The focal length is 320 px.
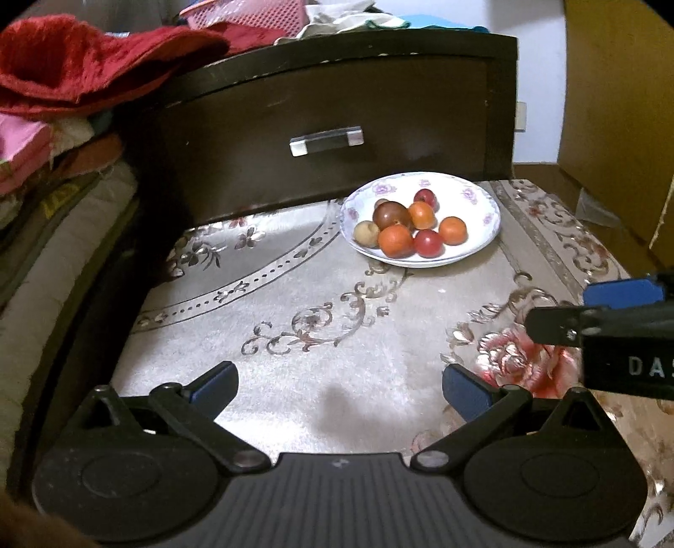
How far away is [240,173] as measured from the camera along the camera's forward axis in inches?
15.11

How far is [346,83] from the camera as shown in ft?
1.018

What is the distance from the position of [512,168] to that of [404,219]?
0.252 m

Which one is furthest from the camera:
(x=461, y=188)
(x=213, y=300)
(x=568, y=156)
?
(x=568, y=156)

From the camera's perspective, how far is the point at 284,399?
0.233 m

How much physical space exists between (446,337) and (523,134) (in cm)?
81.6

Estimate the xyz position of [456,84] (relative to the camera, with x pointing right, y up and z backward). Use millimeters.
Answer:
(147, 261, -310)

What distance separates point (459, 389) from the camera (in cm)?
12.1

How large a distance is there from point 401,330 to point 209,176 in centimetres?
32.1

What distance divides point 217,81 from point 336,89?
0.144 meters

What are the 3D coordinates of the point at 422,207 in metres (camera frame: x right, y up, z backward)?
(0.091, 0.093, -0.326)

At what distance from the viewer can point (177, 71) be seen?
0.273 m

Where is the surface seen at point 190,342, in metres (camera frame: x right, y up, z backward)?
(-0.148, -0.050, -0.286)

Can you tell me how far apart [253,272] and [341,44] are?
285mm

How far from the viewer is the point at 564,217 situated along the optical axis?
32.2cm

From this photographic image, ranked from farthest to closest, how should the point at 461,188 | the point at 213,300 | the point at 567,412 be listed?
the point at 461,188 → the point at 213,300 → the point at 567,412

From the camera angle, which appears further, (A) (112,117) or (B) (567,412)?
(A) (112,117)

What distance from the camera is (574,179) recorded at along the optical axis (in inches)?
27.59

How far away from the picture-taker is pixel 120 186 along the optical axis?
0.332 meters

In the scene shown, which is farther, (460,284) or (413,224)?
(413,224)

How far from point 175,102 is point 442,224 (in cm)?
35.1

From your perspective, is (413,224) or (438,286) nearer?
(438,286)

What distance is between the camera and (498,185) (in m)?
0.385
